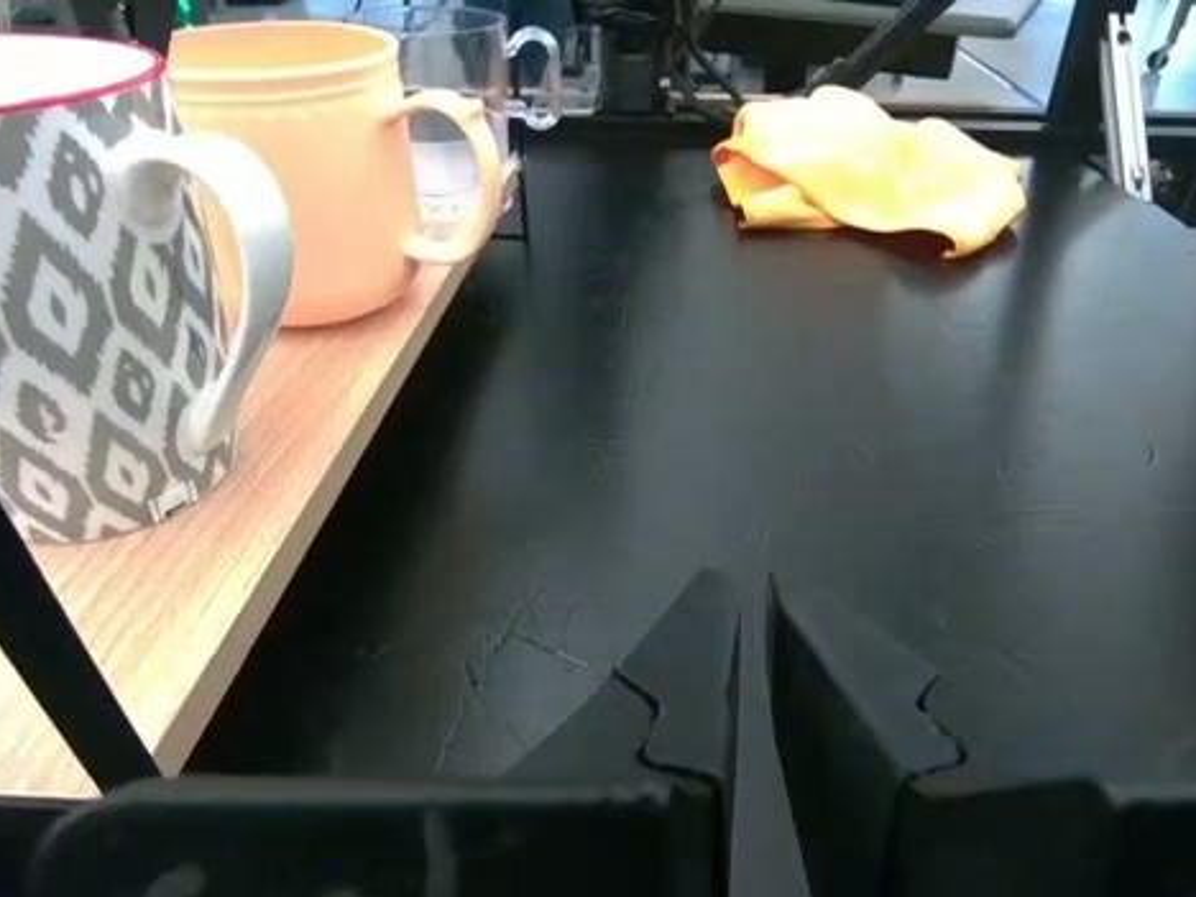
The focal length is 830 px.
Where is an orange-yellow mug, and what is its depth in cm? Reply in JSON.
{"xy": [287, 85], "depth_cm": 23.9}
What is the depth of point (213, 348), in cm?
18.0
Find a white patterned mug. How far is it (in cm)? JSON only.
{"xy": [31, 246], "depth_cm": 14.1}
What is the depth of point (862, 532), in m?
0.294
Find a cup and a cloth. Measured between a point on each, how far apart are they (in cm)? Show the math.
Cup: at (456, 52), depth: about 33.4 cm
Cloth: at (826, 167), depth: about 53.7 cm
Difference across the image: about 18.9 cm
Depth difference = 53.7 - 33.4 = 20.3 cm
Straight-line distance = sqrt(difference across the image^2 + depth difference^2) = sqrt(18.9^2 + 20.3^2) = 27.7 cm
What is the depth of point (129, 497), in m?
0.172
